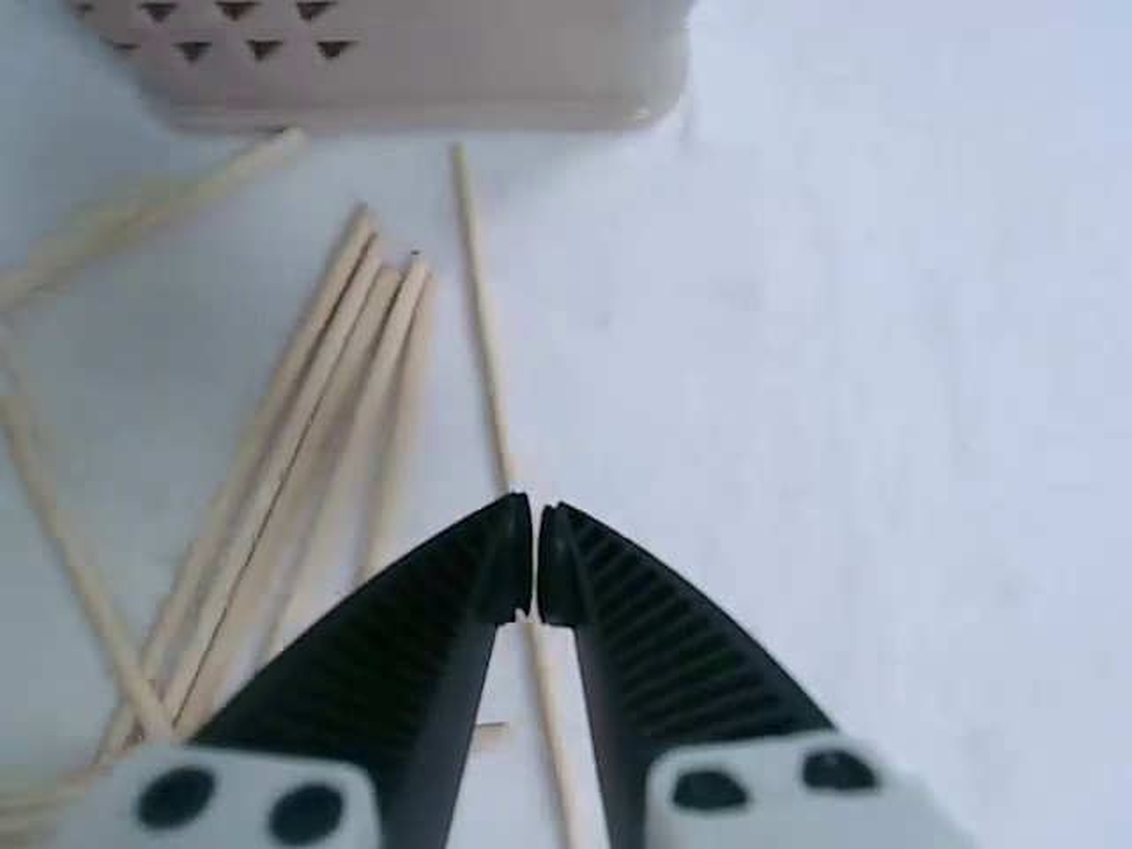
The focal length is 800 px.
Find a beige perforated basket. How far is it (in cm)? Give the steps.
Position in the image: (221, 62)
Endpoints: (124, 63), (685, 63)
Span in pixels = 685 - 124 = 561 px
True span ≈ 13.4 cm
Distance = focal length · true span / span in pixels = 800 · 13.4 / 561 = 19.1 cm
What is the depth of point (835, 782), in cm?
7.7
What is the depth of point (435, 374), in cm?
20.4
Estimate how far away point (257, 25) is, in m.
0.169
